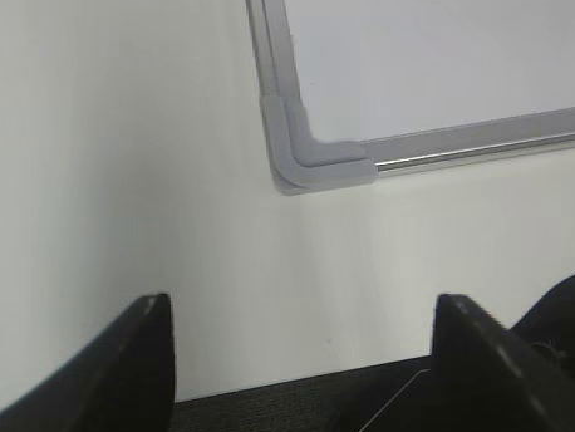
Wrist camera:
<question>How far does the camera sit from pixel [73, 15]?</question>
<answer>Around 31.1 cm.</answer>
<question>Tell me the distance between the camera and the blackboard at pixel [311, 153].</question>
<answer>Approximately 29.4 cm.</answer>
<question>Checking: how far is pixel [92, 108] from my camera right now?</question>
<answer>Maybe 30.4 cm.</answer>
